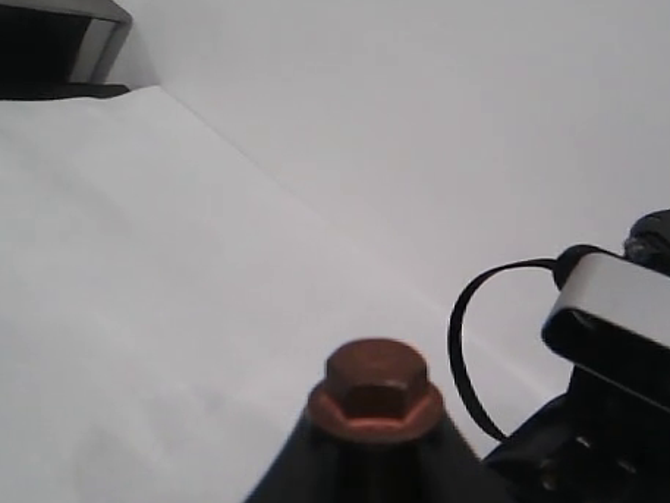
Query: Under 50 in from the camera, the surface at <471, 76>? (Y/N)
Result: Y
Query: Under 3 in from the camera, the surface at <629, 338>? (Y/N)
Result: N
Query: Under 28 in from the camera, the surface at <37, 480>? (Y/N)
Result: Y
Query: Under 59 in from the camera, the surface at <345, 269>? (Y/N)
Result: Y
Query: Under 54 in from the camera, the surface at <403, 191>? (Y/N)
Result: Y
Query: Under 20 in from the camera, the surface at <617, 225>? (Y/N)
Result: N
